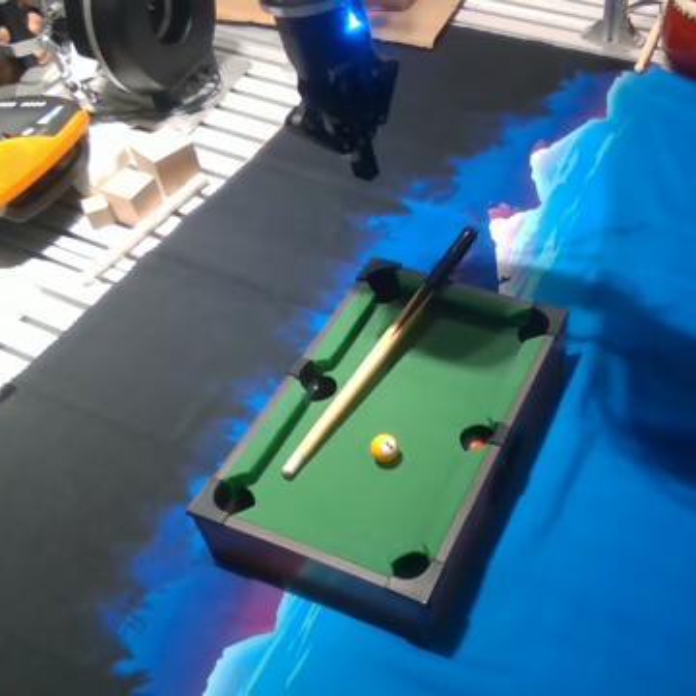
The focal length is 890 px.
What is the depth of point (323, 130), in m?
0.758
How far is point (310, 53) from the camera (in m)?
0.715
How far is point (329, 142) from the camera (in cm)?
76.8
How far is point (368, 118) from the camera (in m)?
0.796
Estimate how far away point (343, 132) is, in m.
0.802
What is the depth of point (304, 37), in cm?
70.6
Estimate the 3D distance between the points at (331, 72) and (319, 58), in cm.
2.7
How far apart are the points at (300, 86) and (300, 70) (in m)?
0.015
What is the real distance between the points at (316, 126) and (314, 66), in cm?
5.0
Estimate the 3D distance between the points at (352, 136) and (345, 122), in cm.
1.5
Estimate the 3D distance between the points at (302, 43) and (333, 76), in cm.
4.4
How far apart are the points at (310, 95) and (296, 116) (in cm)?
2.1
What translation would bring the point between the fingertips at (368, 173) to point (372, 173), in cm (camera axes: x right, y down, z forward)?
0.5, 0.2, -1.1
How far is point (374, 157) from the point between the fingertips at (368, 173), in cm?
2.1
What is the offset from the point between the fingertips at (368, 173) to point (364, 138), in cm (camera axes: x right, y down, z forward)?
0.0, -2.7, -2.7
